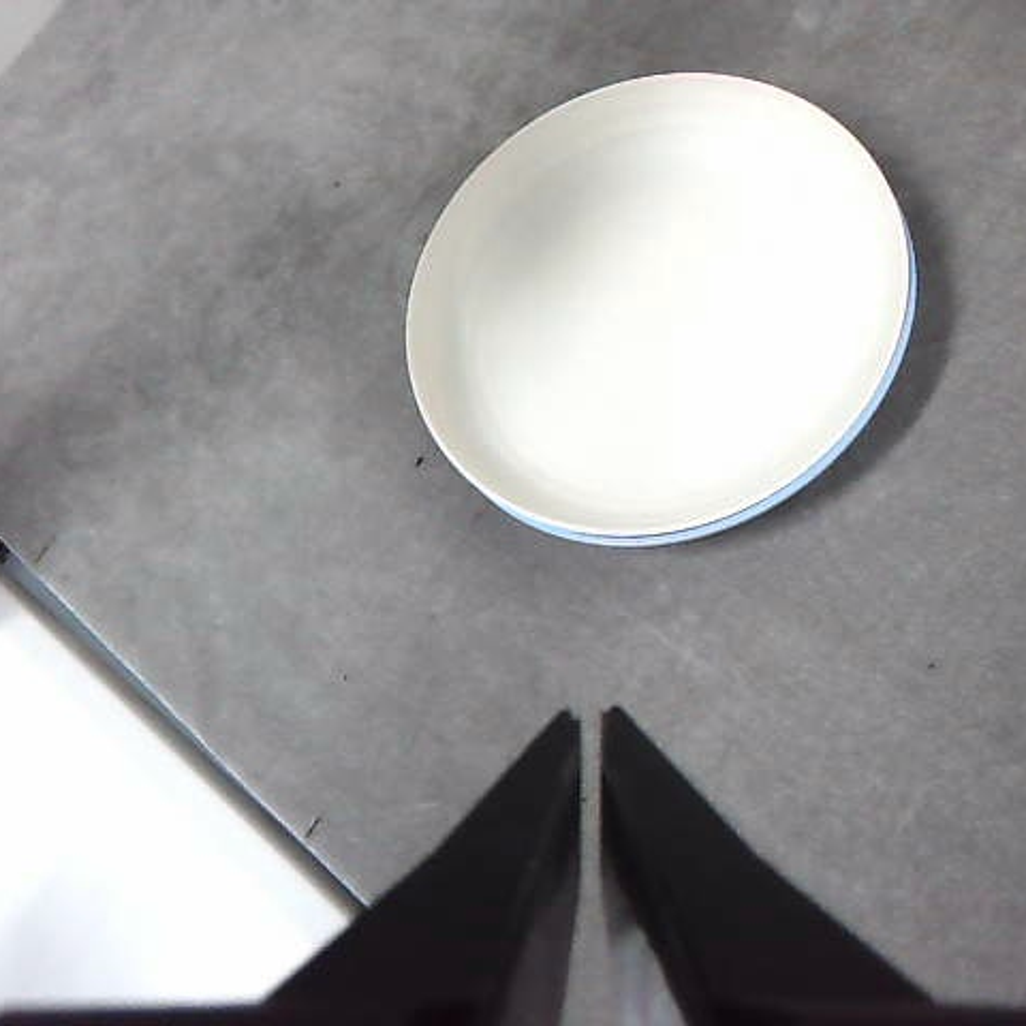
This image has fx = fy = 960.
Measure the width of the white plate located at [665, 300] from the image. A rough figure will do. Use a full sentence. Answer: For the white plate located at [665, 300], the width is 0.20m.
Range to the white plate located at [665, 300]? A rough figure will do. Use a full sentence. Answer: The range from the camera to the white plate located at [665, 300] is 0.41m.
